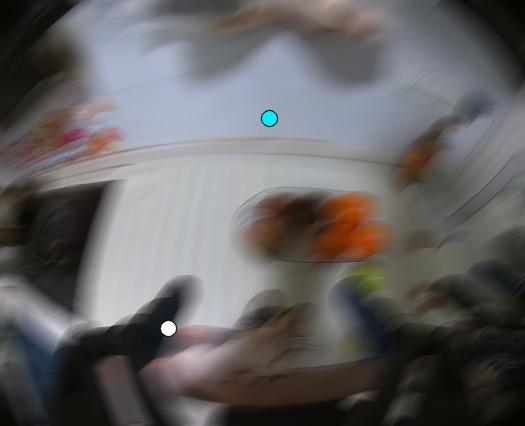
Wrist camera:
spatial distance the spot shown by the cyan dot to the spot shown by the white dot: 43 centimeters
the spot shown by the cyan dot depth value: 40 centimeters
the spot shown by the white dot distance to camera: 8 centimeters
